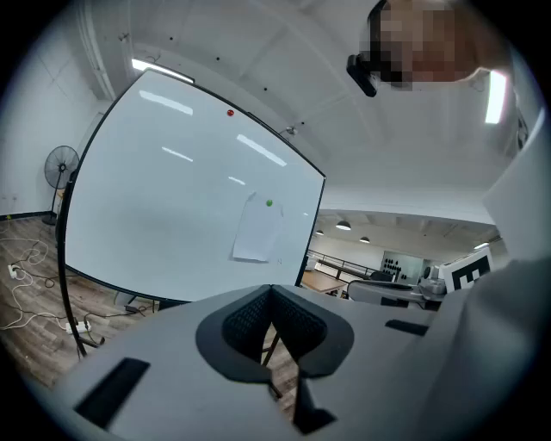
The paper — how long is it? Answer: About 29.9 centimeters
